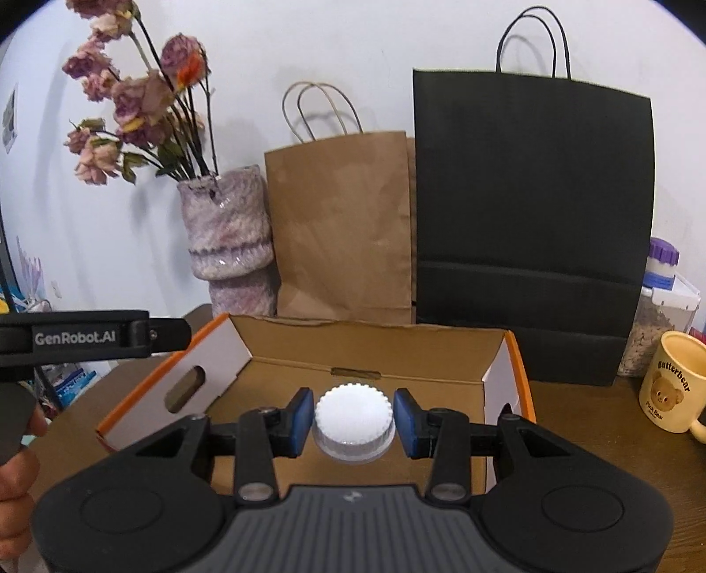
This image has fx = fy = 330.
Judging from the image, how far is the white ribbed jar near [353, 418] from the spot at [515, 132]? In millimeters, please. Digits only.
286
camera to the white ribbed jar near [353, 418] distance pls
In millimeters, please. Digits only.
120
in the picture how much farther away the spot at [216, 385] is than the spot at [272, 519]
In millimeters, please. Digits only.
303
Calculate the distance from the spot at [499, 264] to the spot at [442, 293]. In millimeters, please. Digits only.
68
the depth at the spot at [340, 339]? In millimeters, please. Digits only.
363
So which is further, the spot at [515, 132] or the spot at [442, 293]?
spot at [442, 293]
